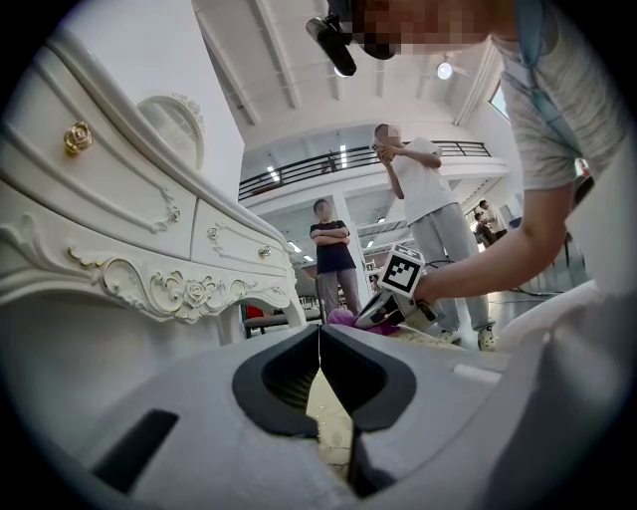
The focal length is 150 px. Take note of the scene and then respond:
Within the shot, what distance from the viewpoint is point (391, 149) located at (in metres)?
0.82

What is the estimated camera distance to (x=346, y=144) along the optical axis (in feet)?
11.43

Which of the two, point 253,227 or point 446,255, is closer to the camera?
point 253,227

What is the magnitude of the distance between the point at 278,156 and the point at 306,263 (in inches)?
139.87

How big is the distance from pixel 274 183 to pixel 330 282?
3.24 meters

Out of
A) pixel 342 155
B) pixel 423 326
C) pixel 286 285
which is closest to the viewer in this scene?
pixel 423 326

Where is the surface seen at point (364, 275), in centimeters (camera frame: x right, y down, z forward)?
(74.8, 37.5, 235.7)

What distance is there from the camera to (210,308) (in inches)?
8.03

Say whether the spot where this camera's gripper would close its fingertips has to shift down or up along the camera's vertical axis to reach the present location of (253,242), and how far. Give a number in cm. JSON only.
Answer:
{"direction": "up", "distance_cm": 7.9}

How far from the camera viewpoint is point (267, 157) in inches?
147.59

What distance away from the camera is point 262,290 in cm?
35.6

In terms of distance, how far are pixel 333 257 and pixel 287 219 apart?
2.78 metres

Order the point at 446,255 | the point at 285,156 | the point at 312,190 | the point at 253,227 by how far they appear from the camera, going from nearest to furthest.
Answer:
the point at 253,227, the point at 446,255, the point at 312,190, the point at 285,156

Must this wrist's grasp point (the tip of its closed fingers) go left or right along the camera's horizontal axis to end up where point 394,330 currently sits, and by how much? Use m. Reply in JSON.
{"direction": "right", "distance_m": 0.157}

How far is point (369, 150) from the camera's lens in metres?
3.16

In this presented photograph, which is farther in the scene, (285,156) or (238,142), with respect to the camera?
(285,156)

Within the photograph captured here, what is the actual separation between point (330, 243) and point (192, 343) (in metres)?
1.22

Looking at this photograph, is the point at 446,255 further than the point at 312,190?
No

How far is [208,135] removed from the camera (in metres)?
0.68

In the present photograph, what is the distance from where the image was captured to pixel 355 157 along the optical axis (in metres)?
3.23

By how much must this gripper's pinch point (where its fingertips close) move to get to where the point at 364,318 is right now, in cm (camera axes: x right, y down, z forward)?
(8.7, 8.2, 17.7)

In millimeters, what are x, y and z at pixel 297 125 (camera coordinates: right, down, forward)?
(-595, -3560, 3457)

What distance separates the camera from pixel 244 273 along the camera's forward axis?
31.1cm

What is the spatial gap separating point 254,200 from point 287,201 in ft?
2.72

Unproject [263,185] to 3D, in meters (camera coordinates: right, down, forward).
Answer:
(-1.374, -1.659, 3.459)

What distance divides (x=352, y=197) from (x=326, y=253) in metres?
2.42

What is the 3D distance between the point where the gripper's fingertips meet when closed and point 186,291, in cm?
19.7
